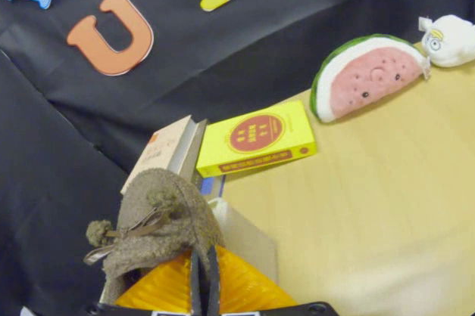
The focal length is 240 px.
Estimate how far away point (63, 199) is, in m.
0.825
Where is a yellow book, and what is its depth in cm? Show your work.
Position in the image: (263, 137)
Edge pixels: (200, 153), (310, 126)
Apparent span = sqrt((310 - 200)^2 + (153 - 126)^2) = 113 px
Real span ≈ 25.7 cm
Depth = focal length * real span / apparent span = 240 * 25.7 / 113 = 54.6 cm
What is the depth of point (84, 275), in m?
0.769
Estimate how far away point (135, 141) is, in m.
1.027
